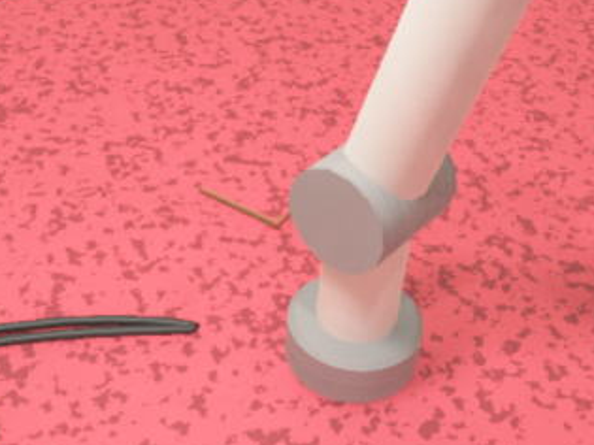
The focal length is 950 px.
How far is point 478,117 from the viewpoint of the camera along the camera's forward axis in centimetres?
77.6

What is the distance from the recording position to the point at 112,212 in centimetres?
65.7

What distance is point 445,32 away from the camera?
385mm

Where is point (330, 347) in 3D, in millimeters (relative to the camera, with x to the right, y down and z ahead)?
(19, 69, 525)

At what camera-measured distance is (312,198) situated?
472 millimetres

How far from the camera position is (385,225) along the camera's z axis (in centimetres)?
45.1

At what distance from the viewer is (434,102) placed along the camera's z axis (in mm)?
411

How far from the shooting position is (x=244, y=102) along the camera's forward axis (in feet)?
2.54

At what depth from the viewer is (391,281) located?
0.51 meters

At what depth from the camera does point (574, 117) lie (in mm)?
784
